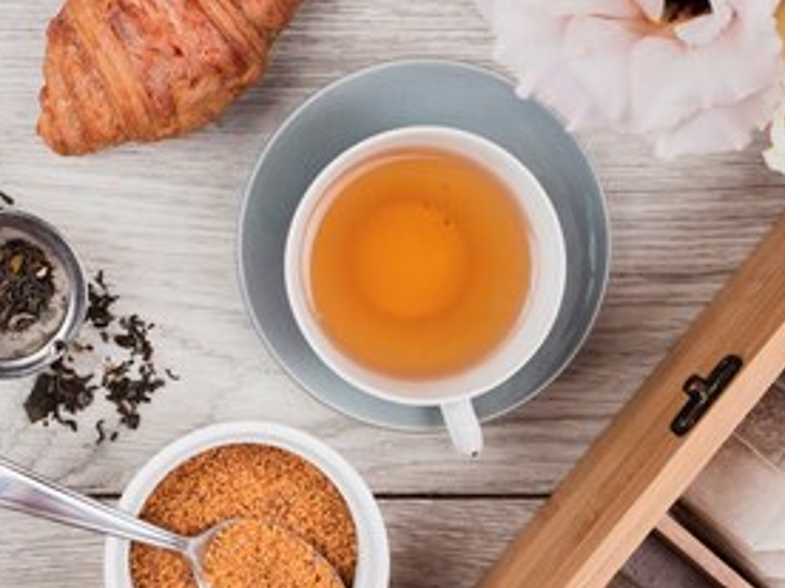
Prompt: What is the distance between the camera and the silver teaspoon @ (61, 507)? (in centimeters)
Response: 79.4

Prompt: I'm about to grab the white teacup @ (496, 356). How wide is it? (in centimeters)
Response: 8.9

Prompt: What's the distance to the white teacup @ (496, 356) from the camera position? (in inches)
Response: 30.9

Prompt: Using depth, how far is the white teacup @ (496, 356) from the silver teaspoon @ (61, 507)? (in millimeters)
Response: 149

